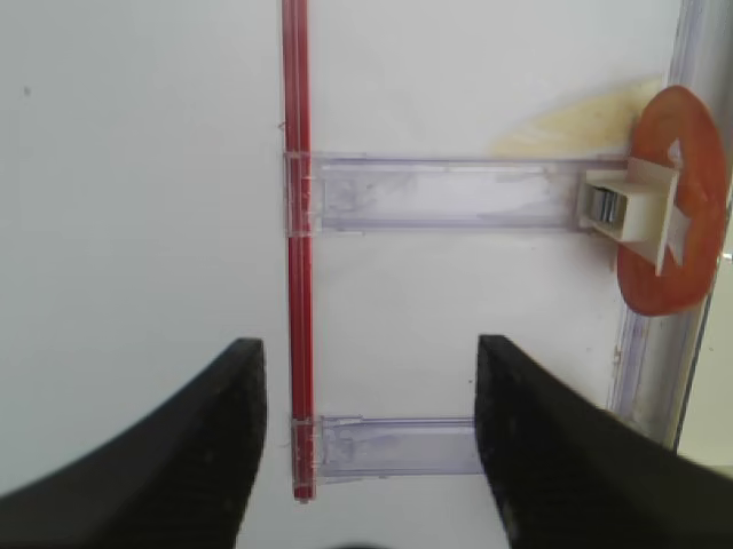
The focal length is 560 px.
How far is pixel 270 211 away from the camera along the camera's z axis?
258mm

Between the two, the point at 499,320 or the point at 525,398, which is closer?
the point at 525,398

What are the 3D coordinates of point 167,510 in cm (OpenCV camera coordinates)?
(-2.3, 3.1, 6.6)

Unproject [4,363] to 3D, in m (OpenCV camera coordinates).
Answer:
(-0.179, 0.057, 0.278)

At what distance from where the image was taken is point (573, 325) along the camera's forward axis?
28.1 centimetres

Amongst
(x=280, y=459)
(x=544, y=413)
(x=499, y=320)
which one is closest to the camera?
(x=544, y=413)

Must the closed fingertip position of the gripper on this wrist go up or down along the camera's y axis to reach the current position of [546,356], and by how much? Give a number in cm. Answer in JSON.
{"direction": "down", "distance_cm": 2.7}

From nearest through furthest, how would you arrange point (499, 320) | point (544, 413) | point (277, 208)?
point (544, 413), point (277, 208), point (499, 320)

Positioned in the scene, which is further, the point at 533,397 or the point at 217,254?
the point at 217,254

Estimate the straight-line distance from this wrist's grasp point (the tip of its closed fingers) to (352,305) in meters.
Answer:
0.154

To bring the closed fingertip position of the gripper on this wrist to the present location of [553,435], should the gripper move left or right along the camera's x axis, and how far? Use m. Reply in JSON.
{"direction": "right", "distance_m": 0.025}

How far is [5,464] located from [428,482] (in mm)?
225

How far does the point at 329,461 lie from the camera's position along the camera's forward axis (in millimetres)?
303

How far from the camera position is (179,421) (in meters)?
0.083

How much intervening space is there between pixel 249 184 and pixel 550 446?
20.0 cm

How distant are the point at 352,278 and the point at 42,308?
0.485 feet

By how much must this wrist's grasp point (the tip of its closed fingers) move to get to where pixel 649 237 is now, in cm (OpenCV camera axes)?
(10.8, -3.2, 9.7)

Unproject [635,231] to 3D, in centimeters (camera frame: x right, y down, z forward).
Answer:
(10.3, -0.6, 21.9)

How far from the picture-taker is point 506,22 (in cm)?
23.5

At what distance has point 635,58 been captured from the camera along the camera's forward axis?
0.241m

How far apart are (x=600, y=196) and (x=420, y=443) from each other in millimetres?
158

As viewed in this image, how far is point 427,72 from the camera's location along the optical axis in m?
0.240

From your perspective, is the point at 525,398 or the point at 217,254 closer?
the point at 525,398

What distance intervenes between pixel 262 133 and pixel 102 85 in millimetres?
69

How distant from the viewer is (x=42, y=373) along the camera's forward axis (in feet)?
0.921

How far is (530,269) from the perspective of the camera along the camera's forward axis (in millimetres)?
271
